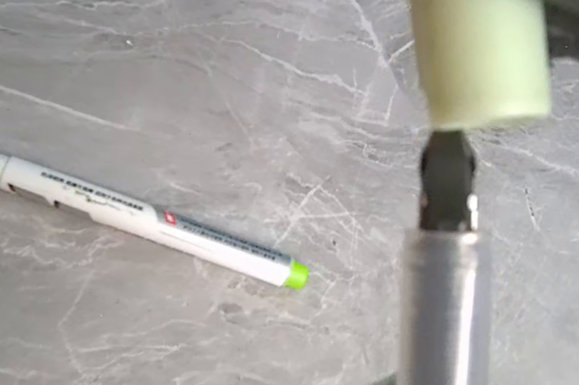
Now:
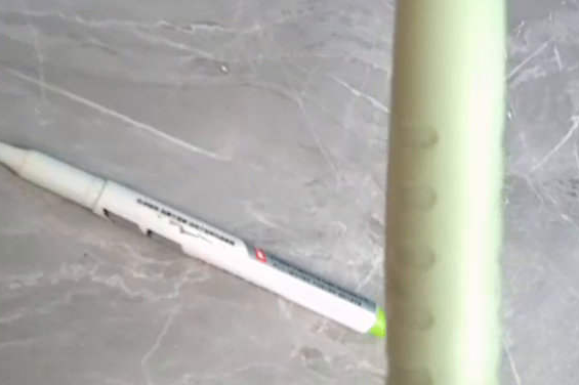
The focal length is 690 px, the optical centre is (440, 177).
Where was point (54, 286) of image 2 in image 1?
out of view
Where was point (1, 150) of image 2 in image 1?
out of view
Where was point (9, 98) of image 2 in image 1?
out of view
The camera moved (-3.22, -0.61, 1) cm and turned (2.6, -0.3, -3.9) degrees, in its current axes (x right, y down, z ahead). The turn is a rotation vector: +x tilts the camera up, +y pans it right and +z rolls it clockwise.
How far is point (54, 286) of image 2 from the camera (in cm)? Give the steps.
Same point in image 1: out of view, so can't triangulate
Estimated depth ≈ 19.4 cm
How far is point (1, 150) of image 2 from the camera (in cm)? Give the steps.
Same point in image 1: out of view, so can't triangulate
Estimated depth ≈ 19.1 cm
